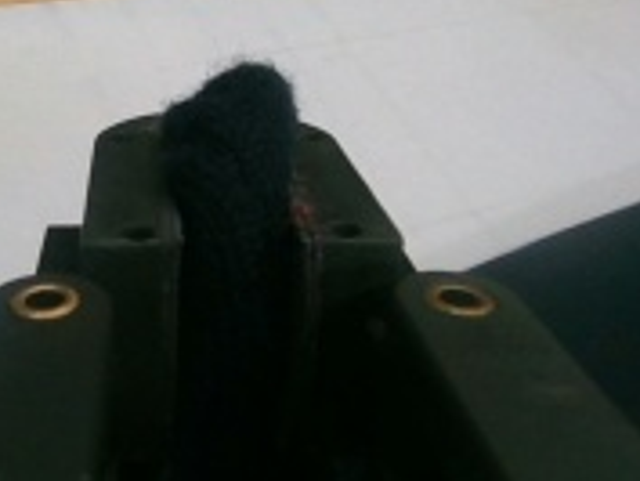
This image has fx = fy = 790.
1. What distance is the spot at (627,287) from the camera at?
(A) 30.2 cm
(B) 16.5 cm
(A)
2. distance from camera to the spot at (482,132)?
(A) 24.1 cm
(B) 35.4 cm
(B)
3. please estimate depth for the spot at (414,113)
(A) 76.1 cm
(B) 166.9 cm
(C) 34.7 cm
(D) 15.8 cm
(C)
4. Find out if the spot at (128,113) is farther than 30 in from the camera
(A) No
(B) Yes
(A)
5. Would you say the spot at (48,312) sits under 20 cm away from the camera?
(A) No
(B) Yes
(B)
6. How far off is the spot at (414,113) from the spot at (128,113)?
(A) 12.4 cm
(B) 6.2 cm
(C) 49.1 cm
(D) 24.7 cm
(A)
